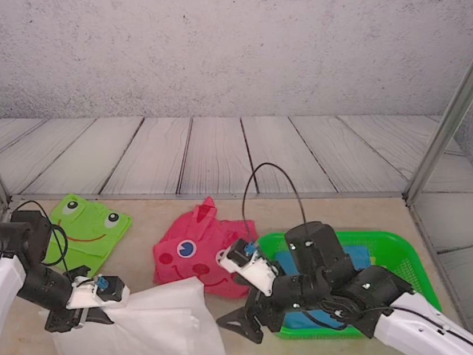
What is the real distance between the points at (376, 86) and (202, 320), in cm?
70.8
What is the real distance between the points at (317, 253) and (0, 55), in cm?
81.0
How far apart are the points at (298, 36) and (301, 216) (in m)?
0.469
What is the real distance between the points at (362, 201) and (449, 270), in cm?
28.5
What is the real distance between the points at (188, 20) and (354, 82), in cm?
41.4
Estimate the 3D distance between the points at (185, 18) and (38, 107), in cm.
41.4
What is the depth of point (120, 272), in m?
1.080
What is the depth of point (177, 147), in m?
1.142
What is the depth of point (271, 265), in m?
0.704
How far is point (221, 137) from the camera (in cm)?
112.7
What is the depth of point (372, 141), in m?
1.134
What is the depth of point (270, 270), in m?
0.699
